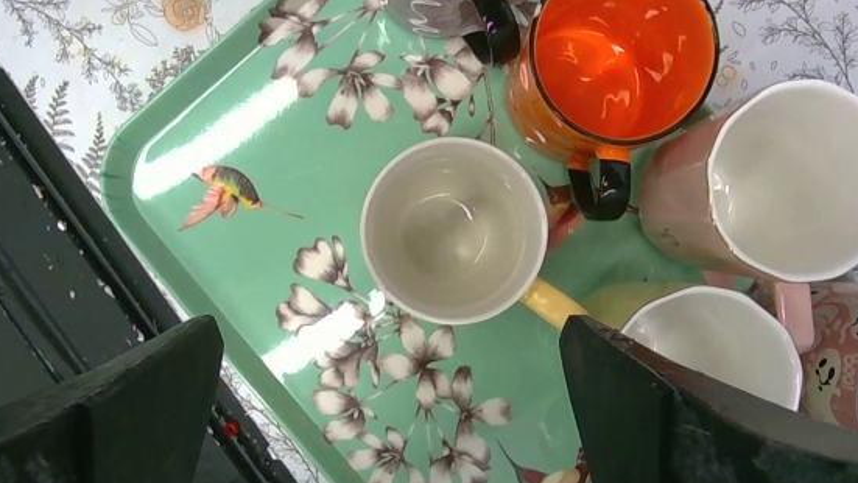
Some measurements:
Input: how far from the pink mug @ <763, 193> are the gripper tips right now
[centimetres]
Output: My estimate: 23.7 cm.
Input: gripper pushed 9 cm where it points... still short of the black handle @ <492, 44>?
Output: yes
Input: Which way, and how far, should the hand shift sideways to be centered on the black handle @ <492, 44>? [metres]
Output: Something like 0.050 m to the right.
